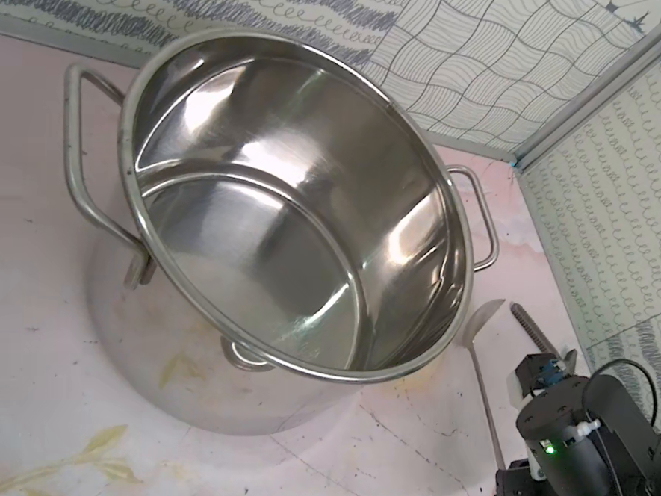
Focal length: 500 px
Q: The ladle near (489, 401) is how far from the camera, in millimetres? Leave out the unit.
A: 568
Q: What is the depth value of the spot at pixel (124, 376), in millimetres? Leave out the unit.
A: 406
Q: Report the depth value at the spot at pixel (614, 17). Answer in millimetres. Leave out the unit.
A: 653
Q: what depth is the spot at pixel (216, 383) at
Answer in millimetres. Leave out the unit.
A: 338
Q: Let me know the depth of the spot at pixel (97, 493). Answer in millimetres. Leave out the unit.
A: 369
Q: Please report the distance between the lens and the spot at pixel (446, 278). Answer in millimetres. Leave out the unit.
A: 416
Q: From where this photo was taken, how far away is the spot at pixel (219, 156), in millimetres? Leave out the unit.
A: 509
